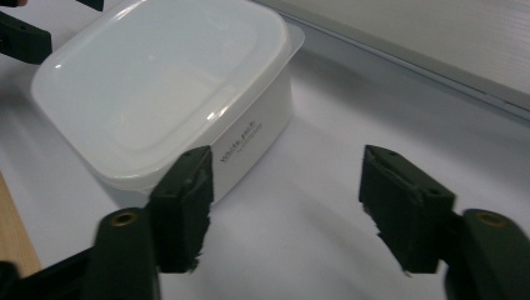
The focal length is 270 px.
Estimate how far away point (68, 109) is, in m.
0.136
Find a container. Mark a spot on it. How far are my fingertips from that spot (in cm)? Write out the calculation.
Where the fingertips would meet: at (285, 170), depth ≈ 11.2 cm
Container: at (164, 84), depth ≈ 13.3 cm
Ahead = object depth - fingertip depth = 13.3 - 11.2 = 2.1 cm
Right of the fingertips ≈ -5.8 cm
Down from the fingertips ≈ -4.1 cm
Total distance = √(ahead² + right² + down²) = √(2.1² + (-5.8)² + (-4.1)²) = 7.4 cm
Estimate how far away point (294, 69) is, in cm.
20.1
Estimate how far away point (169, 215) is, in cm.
6.9
